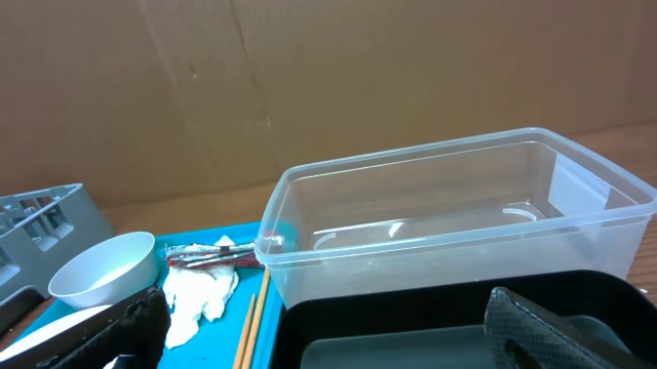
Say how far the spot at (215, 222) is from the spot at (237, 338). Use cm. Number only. 26.5
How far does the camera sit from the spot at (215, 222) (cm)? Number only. 54.8
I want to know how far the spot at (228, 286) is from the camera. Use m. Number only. 0.370
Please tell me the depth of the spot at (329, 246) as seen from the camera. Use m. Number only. 0.427
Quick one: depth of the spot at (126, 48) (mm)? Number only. 555
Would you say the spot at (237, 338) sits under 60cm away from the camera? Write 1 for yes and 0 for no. 1
